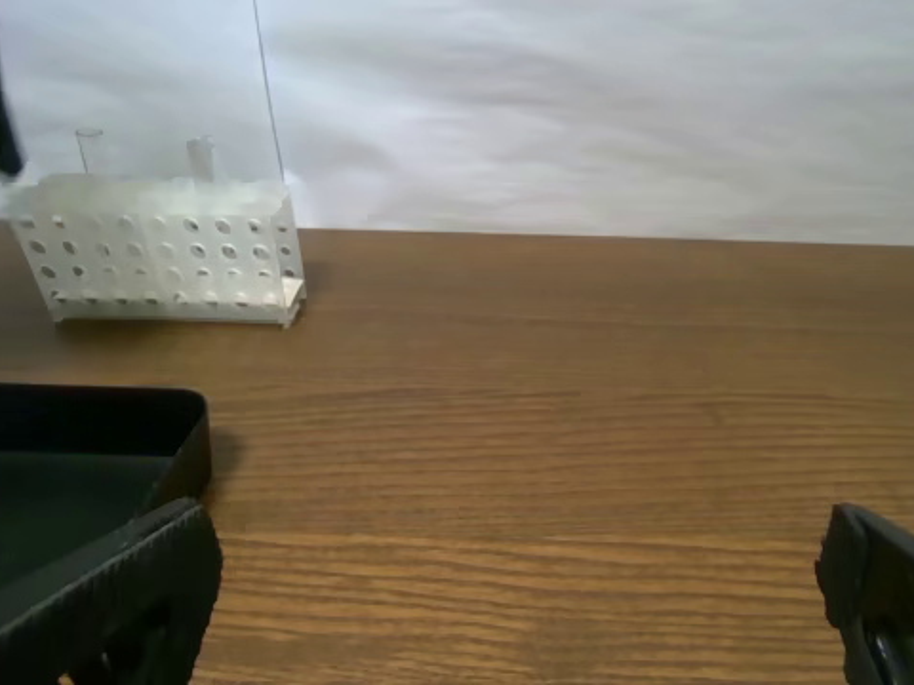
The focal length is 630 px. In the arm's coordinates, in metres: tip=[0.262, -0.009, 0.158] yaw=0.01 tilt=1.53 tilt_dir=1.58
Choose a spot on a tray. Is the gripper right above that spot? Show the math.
Tray: at (65, 423)
Spot straight below the gripper: below the image
Gap right in the image ≈ -0.243 m
Gap up in the image ≈ 0.191 m
Image right, in the arm's axes = (cos(yaw), sin(yaw)) = (cos(0.01), sin(0.01)) = (1.000, 0.010)
Image up, in the arm's axes = (-sin(yaw), cos(yaw)) = (-0.010, 1.000)
Move = gap right × image right + gap up × image up = -0.243 × (1.000, 0.010) + 0.191 × (-0.010, 1.000) = (-0.245, 0.189) m
Goal = tip + move = (0.262, -0.009) + (-0.245, 0.189) = (0.017, 0.180) m
Length of the move = √((-0.245)² + 0.189²) = 0.309 m
Lined up (within 0.02 m)? 0.309 ≥ 0.02, so no
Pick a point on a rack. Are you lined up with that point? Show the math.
Rack: at (157, 255)
Spot straight below the gripper: below the image
Gap right in the image ≈ -0.262 m
Gap up in the image ≈ 0.341 m
Image right, in the arm's axes = (cos(yaw), sin(yaw)) = (cos(0.01), sin(0.01)) = (1.000, 0.010)
Image up, in the arm's axes = (-sin(yaw), cos(yaw)) = (-0.010, 1.000)
Move = gap right × image right + gap up × image up = -0.262 × (1.000, 0.010) + 0.341 × (-0.010, 1.000) = (-0.265, 0.338) m
Goal = tip + move = (0.262, -0.009) + (-0.265, 0.338) = (-0.003, 0.329) m
Length of the move = √((-0.265)² + 0.338²) = 0.429 m
Lined up (within 0.02 m)? 0.429 ≥ 0.02, so no
